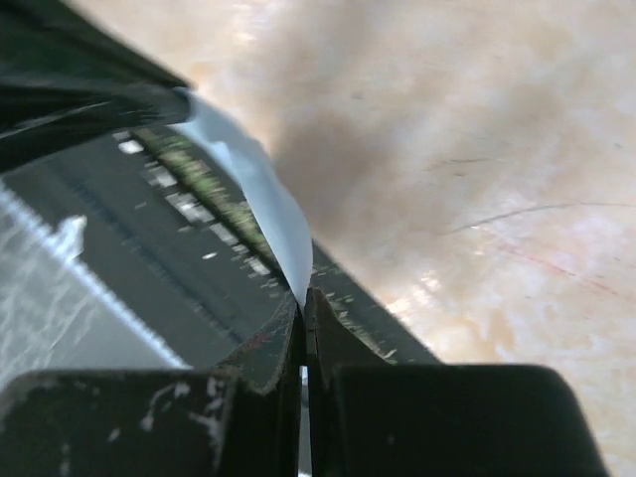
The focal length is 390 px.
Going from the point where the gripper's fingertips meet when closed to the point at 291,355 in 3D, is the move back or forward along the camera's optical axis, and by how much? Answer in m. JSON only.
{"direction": "back", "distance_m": 0.063}

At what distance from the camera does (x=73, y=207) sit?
0.983 feet

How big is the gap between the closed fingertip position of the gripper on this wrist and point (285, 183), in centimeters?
12.1

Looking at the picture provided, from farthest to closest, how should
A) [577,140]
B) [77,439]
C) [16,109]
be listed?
[577,140] > [16,109] > [77,439]

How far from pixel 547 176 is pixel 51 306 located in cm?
39.7

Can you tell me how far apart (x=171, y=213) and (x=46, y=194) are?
0.367ft

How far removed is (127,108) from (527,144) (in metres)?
0.194

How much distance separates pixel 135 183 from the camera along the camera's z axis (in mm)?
280

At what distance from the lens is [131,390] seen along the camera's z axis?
0.032 m

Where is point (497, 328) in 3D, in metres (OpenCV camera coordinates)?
(0.113, 0.054, 0.243)

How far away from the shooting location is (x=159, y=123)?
15.1 cm

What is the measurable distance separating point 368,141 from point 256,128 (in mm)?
72

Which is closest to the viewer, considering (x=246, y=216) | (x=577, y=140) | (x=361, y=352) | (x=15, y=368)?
(x=361, y=352)

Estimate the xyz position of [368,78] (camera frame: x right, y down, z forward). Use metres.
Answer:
(0.028, -0.093, 0.220)

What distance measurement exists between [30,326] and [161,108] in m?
0.329

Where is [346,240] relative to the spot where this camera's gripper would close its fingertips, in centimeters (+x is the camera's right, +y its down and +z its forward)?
(2.2, -2.1, 10.5)

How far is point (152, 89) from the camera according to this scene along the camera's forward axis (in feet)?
0.429

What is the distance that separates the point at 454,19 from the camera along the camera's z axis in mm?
200

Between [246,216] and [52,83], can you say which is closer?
[52,83]

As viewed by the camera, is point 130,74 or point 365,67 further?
point 365,67

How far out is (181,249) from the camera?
287mm

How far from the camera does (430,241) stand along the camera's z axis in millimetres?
239

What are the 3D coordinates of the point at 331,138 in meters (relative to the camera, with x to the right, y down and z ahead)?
(0.008, -0.063, 0.237)

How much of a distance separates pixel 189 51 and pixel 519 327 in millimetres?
269

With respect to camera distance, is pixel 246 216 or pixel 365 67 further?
pixel 246 216

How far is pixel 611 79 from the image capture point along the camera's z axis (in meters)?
0.190

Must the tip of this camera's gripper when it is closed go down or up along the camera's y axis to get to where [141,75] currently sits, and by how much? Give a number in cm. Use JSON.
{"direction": "up", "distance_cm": 7.5}
